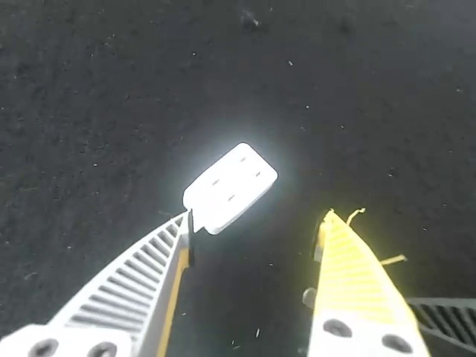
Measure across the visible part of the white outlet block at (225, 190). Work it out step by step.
True size ≈ 3.1 cm
Edges: (206, 169), (244, 211)
Size in the image = √((244 − 206)² + (211 − 169)²) = 57 px
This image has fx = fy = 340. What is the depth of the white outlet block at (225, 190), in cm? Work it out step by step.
Distance from the camera = focal length × true size / size in the image = 340 × 3.1 / 57 = 18.5 cm
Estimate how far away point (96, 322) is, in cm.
7.8
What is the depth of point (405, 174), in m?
0.23
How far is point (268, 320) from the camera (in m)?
0.18
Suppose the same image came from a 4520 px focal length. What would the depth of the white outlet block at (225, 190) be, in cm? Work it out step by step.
Distance from the camera = focal length × true size / size in the image = 4520 × 3.1 / 57 = 245.8 cm
